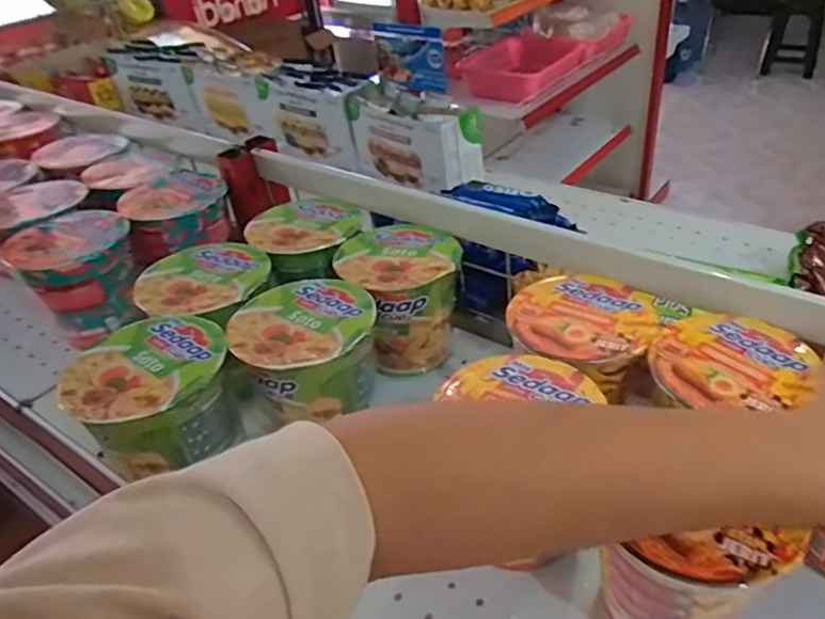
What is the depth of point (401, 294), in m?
0.51
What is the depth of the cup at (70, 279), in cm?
59.6
